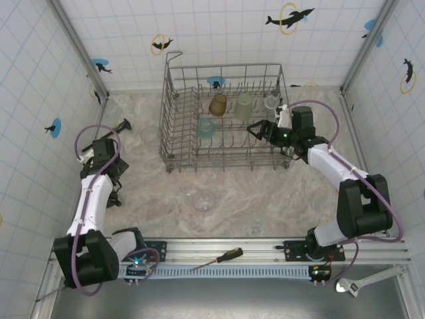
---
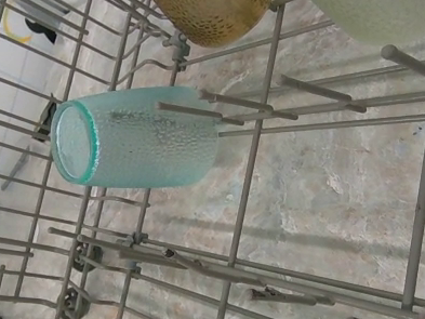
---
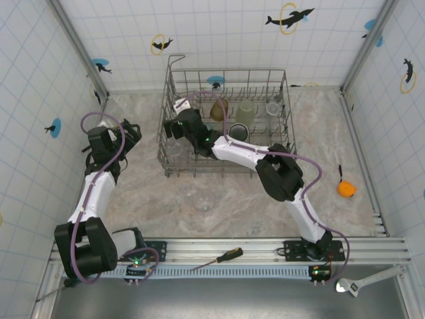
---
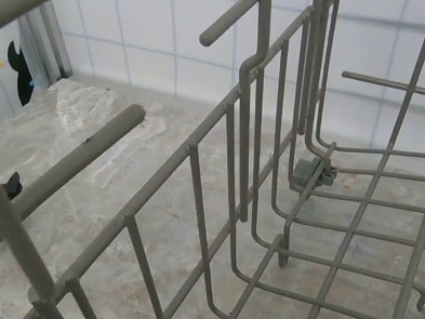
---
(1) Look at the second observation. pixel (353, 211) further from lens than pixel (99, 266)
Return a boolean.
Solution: False
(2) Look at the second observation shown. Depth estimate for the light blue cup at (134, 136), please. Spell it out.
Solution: Ten inches.
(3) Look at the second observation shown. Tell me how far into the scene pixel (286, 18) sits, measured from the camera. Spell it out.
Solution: Fourteen inches.
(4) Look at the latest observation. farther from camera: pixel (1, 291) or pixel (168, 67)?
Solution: Pixel (168, 67).
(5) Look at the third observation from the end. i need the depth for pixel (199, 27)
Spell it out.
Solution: Eleven inches.
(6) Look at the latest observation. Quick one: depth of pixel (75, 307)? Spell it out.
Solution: Eleven inches.
